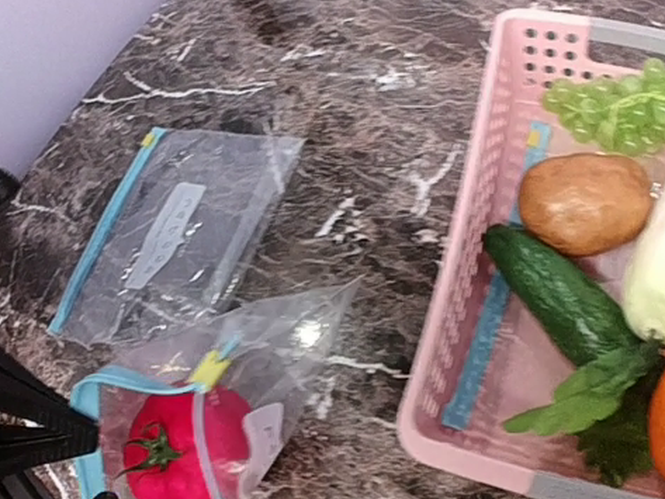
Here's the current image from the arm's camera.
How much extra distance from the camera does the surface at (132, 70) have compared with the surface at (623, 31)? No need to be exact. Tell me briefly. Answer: By about 27 centimetres.
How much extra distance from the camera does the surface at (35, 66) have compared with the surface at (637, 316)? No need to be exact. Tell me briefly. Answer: By about 31 centimetres.
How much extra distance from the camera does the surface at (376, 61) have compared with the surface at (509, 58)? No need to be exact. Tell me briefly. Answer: By about 11 centimetres.
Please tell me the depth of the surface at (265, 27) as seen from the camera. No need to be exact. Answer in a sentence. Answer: That's 50 centimetres.
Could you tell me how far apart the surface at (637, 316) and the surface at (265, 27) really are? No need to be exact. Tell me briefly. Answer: Just about 46 centimetres.
